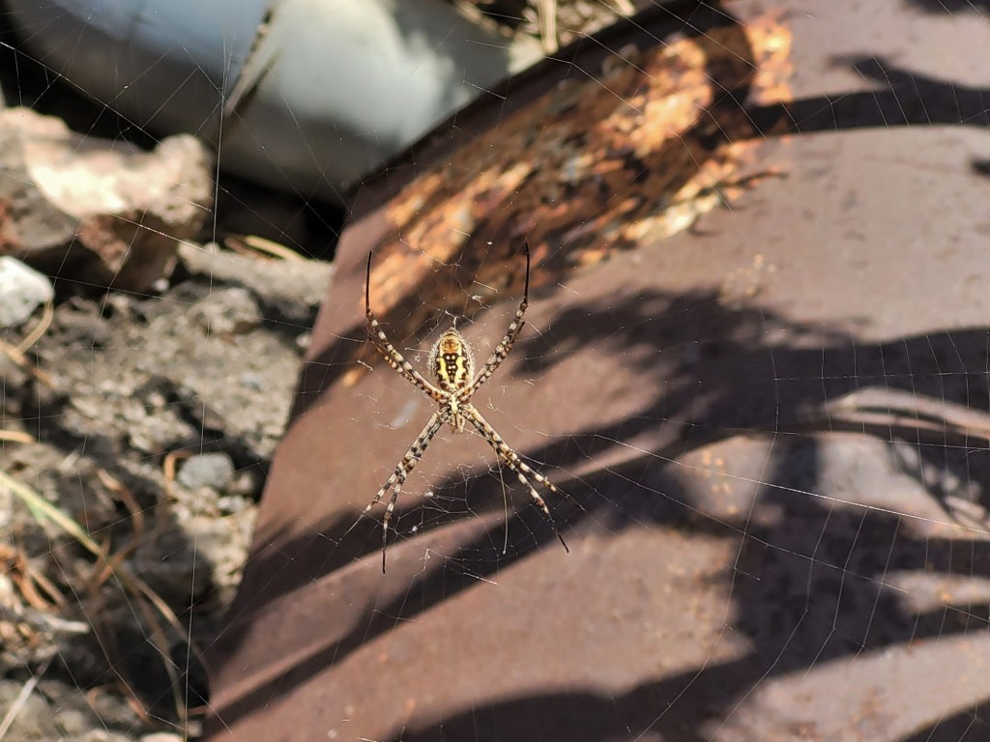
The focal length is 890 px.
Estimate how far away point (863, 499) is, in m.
0.11
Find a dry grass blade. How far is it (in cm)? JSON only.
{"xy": [261, 248], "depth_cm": 21.5}
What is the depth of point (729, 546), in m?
0.11
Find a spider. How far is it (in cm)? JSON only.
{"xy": [450, 404], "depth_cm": 17.0}
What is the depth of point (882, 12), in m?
0.13
